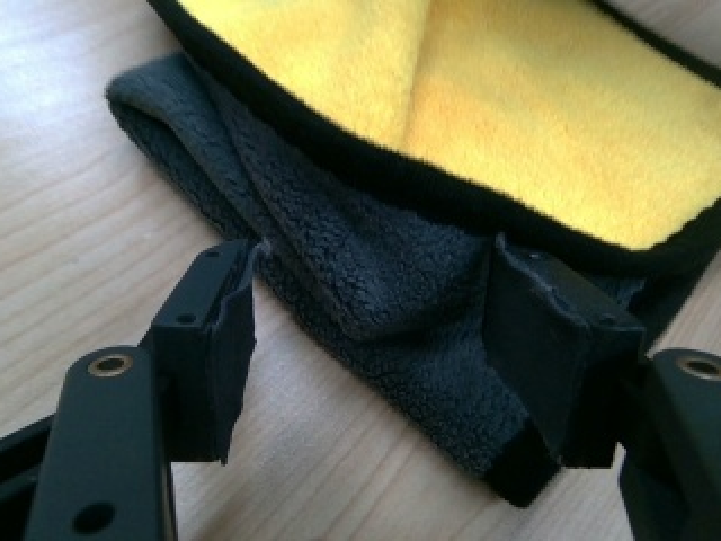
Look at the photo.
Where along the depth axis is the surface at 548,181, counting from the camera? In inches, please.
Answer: approx. 6.2 in
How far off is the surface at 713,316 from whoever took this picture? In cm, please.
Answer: approx. 15.1 cm
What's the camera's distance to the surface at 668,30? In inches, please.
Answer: approx. 9.6 in
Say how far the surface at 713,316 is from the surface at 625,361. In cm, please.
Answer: approx. 10.4 cm
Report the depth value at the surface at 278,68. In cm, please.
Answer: approx. 14.4 cm
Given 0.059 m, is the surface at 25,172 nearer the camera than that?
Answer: no
